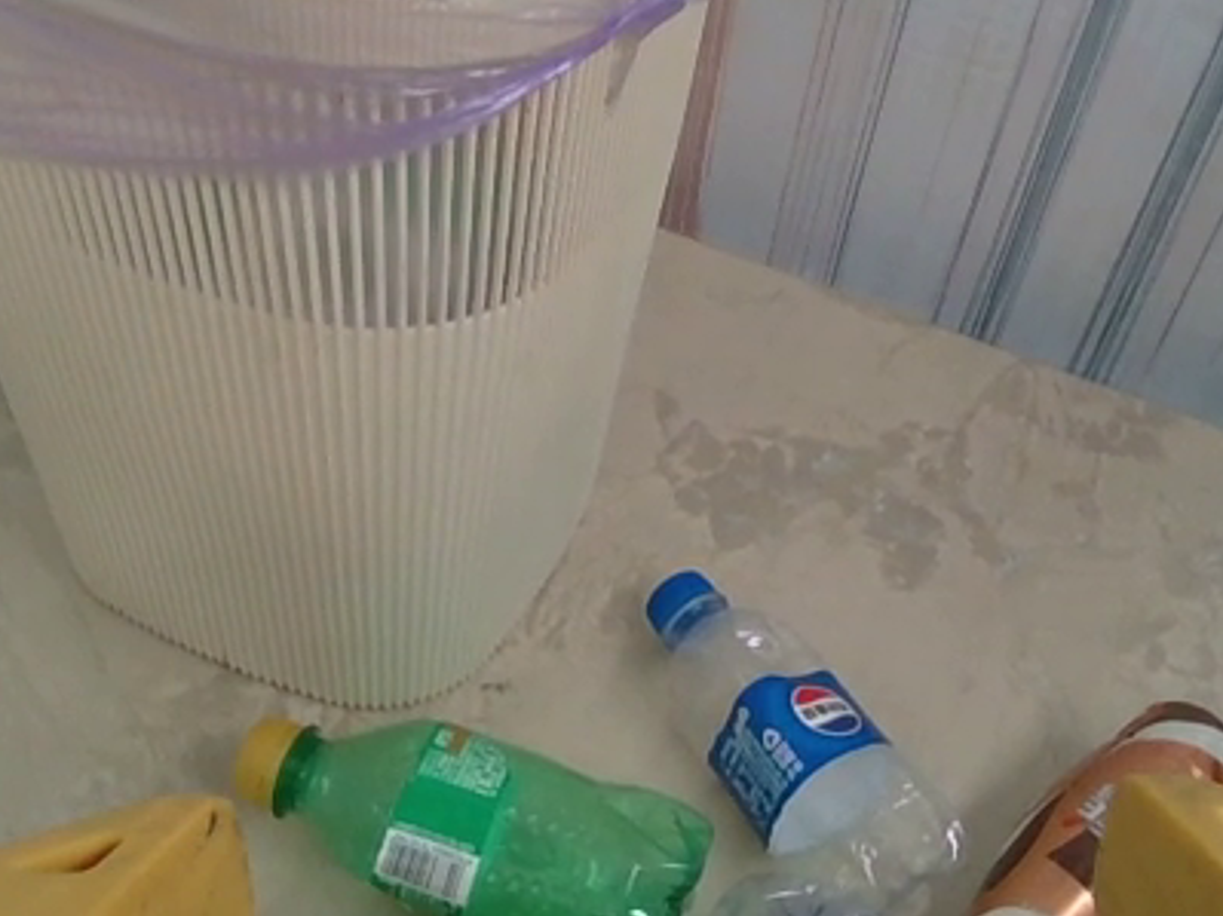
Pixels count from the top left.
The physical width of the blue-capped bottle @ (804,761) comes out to 2.2 inches.
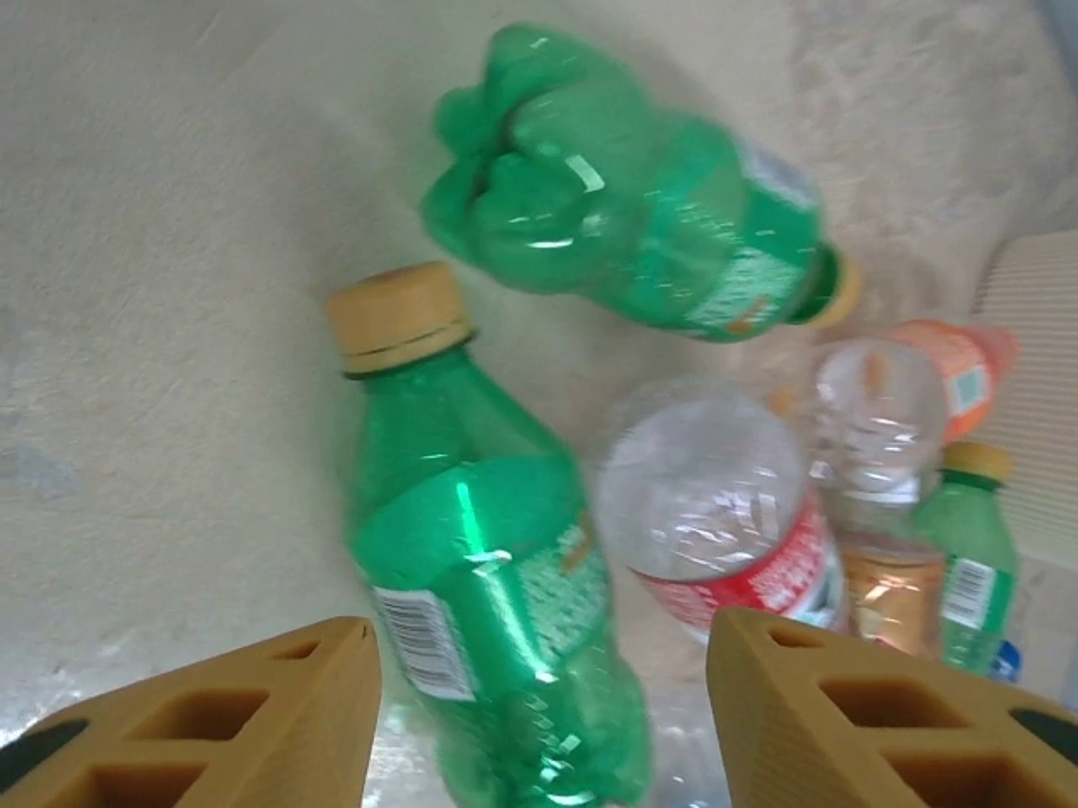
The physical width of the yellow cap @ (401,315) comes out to 0.8 inches.
